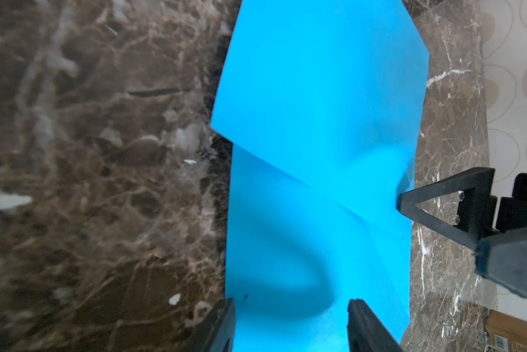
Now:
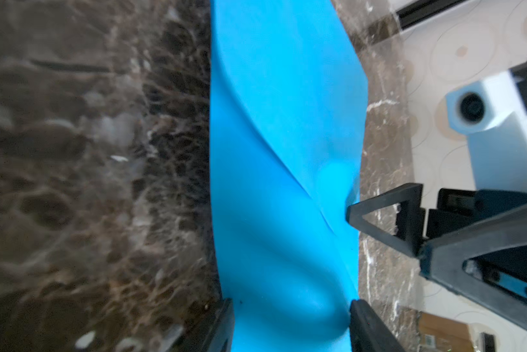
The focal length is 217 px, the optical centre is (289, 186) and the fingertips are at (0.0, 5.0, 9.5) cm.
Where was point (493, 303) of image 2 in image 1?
out of view
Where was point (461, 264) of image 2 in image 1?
out of view
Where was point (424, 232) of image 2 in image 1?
[493, 223]
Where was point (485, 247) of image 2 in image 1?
out of view
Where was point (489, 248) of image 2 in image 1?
out of view
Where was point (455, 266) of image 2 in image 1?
[520, 267]
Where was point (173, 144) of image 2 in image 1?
[229, 145]
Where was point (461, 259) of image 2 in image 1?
out of view
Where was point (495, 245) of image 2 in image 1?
out of view
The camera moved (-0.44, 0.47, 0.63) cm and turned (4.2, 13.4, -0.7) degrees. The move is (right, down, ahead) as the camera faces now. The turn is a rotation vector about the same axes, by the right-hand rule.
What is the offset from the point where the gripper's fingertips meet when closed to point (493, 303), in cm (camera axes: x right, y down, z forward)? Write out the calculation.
Same point in image 1: out of view, so can't triangulate
Depth by eye ≈ 9.5 cm
Right of the camera ≈ 9.0 cm
Down from the camera ≈ 4.8 cm
From the fingertips = (right, down, depth) − fingertips = (9.0, 4.8, 9.5) − (0.0, 5.0, 9.5) = (9.0, -0.2, 0.0) cm
Would the fingertips close on that exact spot? no
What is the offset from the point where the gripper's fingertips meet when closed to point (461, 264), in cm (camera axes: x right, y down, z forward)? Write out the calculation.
Same point in image 1: out of view, so can't triangulate
Depth by eye ≈ 9.7 cm
Right of the camera ≈ 7.7 cm
Down from the camera ≈ 3.2 cm
From the fingertips = (right, down, depth) − fingertips = (7.7, 3.2, 9.7) − (0.0, 5.0, 9.5) = (7.7, -1.8, 0.2) cm
Would the fingertips close on that exact spot? no
